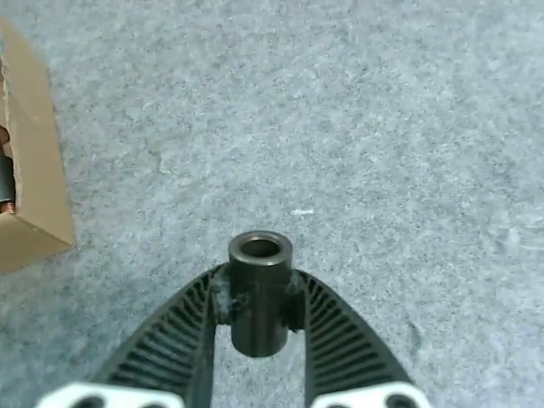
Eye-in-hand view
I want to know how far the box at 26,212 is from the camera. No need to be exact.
Looks like 18 cm.
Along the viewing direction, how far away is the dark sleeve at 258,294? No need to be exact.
Close to 11 cm.
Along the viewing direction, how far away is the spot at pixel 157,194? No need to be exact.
The spot at pixel 157,194 sits about 23 cm away.
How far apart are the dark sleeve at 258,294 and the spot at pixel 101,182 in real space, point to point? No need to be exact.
Close to 17 cm.
